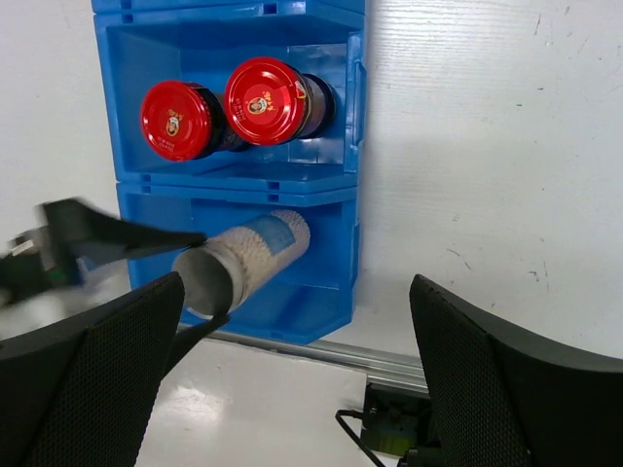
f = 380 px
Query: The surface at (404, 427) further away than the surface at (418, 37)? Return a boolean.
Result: true
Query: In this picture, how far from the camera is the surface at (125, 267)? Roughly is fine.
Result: The depth is 55 centimetres.
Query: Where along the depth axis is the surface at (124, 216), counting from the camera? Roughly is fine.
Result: About 39 centimetres from the camera.
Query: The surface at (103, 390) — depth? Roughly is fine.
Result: Close to 9 centimetres.
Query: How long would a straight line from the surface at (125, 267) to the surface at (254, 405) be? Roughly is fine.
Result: Around 28 centimetres.
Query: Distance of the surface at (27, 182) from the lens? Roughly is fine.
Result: It's roughly 56 centimetres from the lens.
